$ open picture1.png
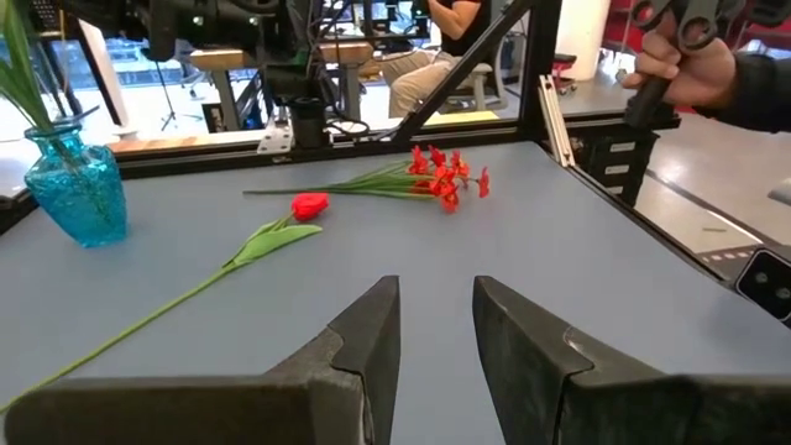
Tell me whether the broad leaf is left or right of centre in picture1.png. Left
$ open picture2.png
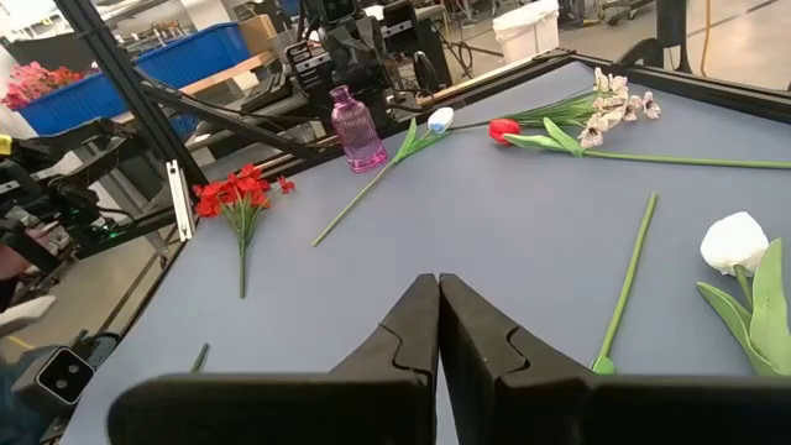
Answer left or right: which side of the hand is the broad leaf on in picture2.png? Right
